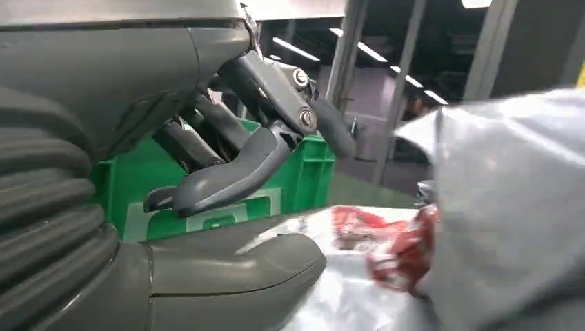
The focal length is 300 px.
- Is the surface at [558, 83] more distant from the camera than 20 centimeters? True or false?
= true
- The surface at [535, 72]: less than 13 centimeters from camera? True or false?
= false
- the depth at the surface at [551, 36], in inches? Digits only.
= 10.2
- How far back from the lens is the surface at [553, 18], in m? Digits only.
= 0.259
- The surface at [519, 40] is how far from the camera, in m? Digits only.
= 0.275
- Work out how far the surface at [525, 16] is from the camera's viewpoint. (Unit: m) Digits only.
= 0.273
